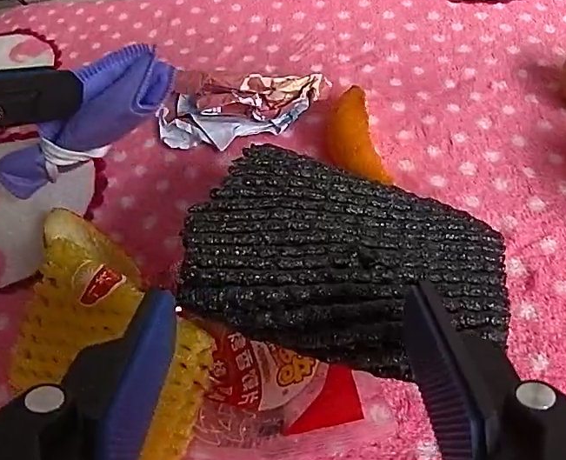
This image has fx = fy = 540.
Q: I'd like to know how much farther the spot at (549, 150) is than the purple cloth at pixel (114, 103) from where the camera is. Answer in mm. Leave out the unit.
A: 39
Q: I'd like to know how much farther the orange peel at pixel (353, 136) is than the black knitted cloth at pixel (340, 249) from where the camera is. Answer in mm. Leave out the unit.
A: 64
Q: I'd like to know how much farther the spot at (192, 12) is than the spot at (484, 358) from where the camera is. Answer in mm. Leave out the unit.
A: 247
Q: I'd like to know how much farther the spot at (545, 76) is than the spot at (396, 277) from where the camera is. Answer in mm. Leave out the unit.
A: 108
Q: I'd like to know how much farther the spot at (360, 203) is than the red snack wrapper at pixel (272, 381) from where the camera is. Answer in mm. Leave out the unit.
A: 25
